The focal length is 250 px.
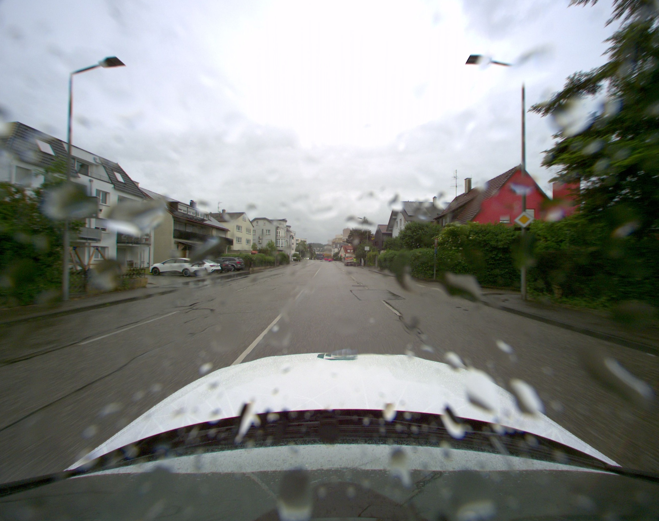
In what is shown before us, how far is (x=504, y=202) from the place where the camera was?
70.8 feet

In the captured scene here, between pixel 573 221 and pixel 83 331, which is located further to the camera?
pixel 573 221

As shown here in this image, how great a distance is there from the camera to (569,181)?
6988mm

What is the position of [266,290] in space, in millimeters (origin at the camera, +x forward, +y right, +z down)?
(12292, -3365, 1551)

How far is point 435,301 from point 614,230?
4.95 meters

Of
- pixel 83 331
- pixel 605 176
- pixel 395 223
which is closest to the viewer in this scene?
pixel 83 331

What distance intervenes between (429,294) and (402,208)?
99.9 feet

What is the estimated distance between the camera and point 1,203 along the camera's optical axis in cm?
837

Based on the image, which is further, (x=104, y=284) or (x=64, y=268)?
(x=104, y=284)

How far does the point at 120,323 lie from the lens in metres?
6.10

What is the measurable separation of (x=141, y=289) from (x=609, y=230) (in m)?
17.6

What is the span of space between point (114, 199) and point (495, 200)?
37957mm

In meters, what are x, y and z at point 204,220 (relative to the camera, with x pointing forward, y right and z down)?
(42.86, -22.51, -6.68)

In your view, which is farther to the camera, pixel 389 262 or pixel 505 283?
pixel 389 262

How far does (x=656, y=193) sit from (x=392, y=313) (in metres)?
6.05

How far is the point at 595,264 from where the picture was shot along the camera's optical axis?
21.8 ft

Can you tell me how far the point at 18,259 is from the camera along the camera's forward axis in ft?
25.5

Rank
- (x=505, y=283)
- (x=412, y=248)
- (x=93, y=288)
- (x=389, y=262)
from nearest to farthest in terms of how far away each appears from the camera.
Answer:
(x=93, y=288), (x=505, y=283), (x=412, y=248), (x=389, y=262)

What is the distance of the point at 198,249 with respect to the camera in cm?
3820

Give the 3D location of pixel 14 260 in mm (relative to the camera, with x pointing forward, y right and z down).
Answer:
(7677, -9951, 60)

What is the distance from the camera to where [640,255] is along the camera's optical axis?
549 centimetres

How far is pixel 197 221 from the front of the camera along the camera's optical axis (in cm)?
3747

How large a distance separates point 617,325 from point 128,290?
55.6 feet
